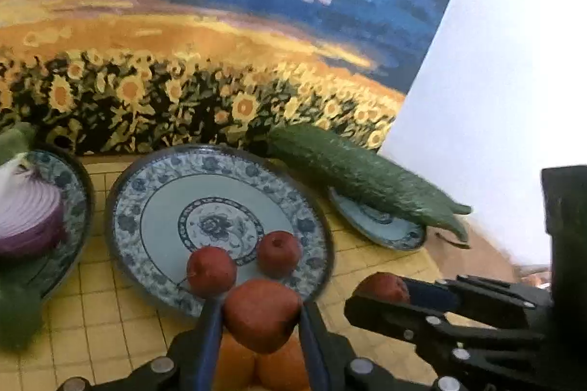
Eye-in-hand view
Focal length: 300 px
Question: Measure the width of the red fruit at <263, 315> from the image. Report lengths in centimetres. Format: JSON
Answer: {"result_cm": 3.0}

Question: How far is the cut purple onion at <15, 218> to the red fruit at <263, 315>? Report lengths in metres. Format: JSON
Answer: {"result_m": 0.138}

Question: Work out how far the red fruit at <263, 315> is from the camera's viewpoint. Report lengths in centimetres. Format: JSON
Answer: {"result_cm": 11.0}

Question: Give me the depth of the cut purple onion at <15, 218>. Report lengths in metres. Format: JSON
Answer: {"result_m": 0.119}

